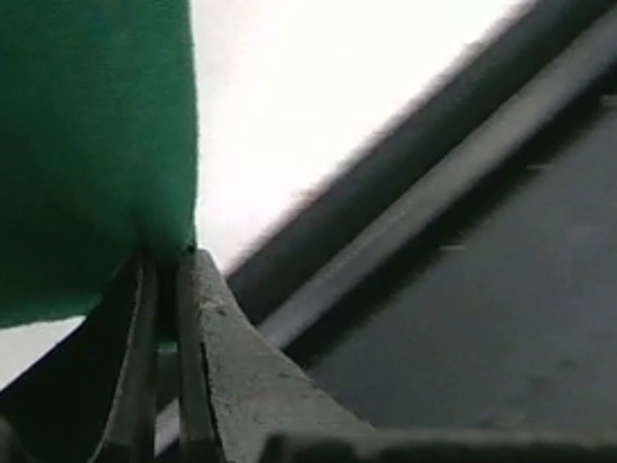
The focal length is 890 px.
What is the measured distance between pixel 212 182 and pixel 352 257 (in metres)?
0.044

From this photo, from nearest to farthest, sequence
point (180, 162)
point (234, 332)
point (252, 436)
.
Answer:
point (252, 436), point (234, 332), point (180, 162)

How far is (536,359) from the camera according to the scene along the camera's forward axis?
0.805ft

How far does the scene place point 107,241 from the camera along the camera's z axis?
0.158 metres

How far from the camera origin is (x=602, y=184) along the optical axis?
21.7 cm

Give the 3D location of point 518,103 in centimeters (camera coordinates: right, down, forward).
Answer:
(4.4, -2.7, 19.6)

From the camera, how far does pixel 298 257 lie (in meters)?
0.197

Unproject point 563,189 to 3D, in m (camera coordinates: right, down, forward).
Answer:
(0.058, -0.010, 0.214)

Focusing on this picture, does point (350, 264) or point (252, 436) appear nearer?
point (252, 436)

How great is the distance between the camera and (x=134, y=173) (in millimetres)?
154

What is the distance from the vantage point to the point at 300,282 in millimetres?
202

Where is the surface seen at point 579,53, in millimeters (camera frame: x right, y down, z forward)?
(56, -38, 194)

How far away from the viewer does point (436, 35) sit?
0.175 meters

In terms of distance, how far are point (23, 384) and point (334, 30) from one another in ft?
0.331

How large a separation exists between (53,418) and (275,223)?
11.4 centimetres

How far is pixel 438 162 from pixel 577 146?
3.3 centimetres

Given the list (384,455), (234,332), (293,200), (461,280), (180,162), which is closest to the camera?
(384,455)

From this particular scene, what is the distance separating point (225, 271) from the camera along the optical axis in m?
0.190

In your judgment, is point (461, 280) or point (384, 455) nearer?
point (384, 455)

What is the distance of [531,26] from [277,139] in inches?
2.25

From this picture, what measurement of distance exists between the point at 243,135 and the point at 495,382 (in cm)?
11.2

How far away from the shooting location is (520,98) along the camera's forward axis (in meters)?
0.196
